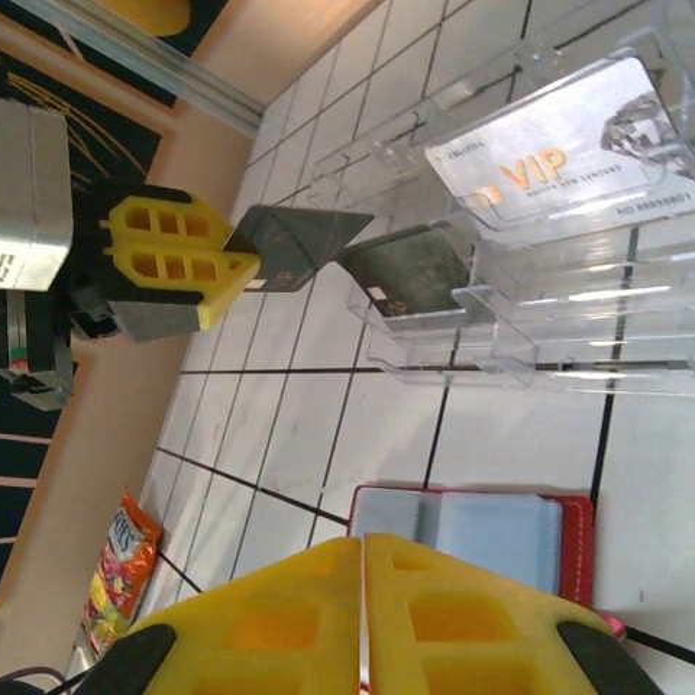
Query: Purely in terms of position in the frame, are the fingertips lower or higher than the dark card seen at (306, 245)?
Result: Lower
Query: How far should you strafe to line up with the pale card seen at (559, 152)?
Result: Right: 2.8 in
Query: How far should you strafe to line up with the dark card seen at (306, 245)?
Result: Left: 0.8 in
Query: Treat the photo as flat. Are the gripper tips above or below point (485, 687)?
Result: Above
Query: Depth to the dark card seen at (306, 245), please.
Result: 9.7 in
